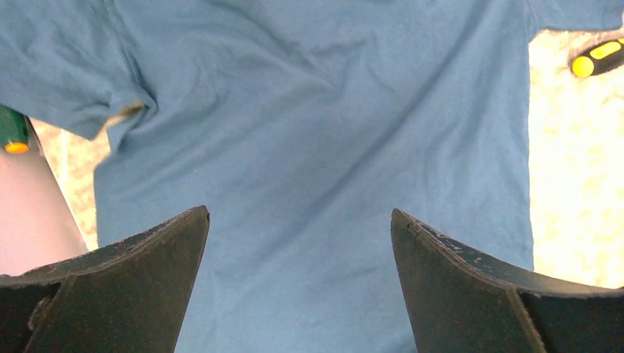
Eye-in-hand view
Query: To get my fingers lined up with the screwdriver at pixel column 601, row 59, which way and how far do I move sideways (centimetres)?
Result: For the screwdriver at pixel column 601, row 59: 29.9 centimetres right.
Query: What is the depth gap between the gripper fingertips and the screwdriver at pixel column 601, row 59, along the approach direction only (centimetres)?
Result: Close to 21.8 centimetres.
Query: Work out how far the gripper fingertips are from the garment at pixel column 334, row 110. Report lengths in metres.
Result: My estimate: 0.191 metres.
